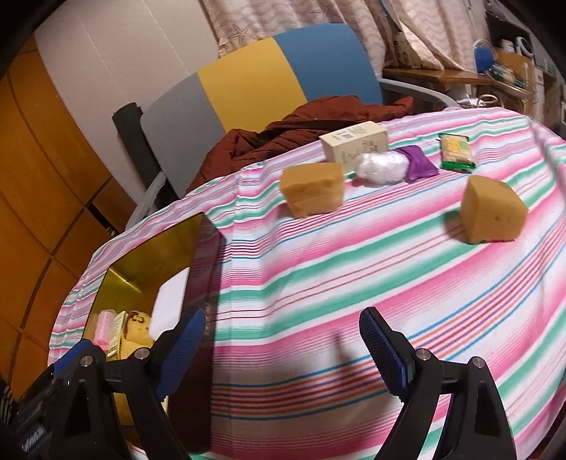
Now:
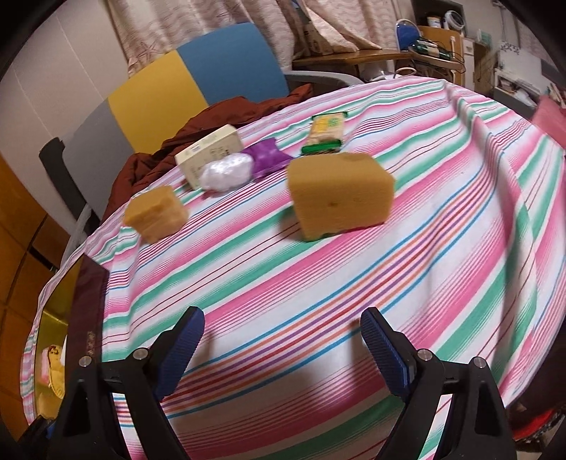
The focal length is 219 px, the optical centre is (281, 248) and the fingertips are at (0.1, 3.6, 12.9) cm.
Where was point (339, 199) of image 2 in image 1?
[501, 215]
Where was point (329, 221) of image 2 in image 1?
[489, 230]
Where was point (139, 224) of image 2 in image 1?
[295, 194]
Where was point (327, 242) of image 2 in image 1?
[483, 247]
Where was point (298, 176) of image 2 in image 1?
[480, 190]
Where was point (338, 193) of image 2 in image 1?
[502, 210]
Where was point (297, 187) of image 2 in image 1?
[480, 199]
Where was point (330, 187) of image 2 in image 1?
[498, 204]
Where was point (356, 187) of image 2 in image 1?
[511, 209]
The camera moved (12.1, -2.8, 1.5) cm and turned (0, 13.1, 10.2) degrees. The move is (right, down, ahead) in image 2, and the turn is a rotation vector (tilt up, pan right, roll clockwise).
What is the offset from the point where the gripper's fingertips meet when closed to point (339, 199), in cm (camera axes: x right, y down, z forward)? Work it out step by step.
Same point in image 1: (501, 215)
Lens distortion: too large to triangulate
Depth ≈ 14.8 cm
Right of the camera ≈ 4.1 cm
Down from the camera ≈ -3.5 cm
From the fingertips = (right, down, depth) − fingertips = (4.1, -3.5, 14.8) − (0.1, 3.6, 12.9) = (4.0, -7.1, 1.9) cm
Would closing now pinch that exact spot? no
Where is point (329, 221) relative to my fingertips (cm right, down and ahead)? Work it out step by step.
Same point in image 1: (489, 230)
Lens distortion: too large to triangulate
Depth ≈ 16.2 cm
Right of the camera = (x − centre x) × depth ÷ focal length = (329 − 281) × 16.2 ÷ 219 = 3.6 cm
Down from the camera = (y − centre y) × depth ÷ focal length = (221 − 248) × 16.2 ÷ 219 = -2.0 cm
From the fingertips = (right, down, depth) − fingertips = (3.6, -2.0, 16.2) − (0.1, 3.6, 12.9) = (3.5, -5.6, 3.3) cm
Would closing now pinch that exact spot? no
